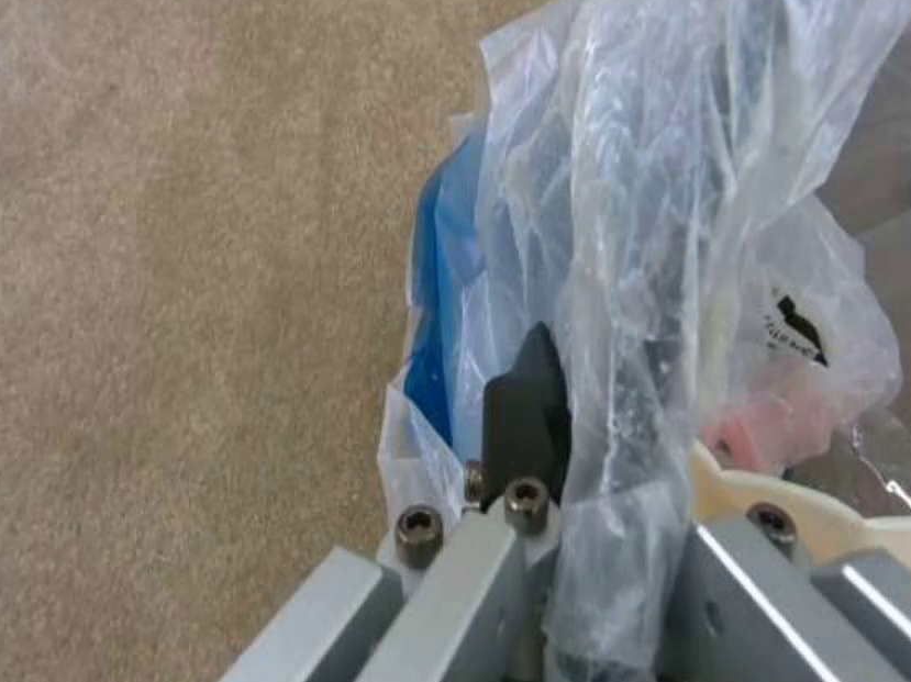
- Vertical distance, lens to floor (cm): 35.9
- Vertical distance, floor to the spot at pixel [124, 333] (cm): 0.0
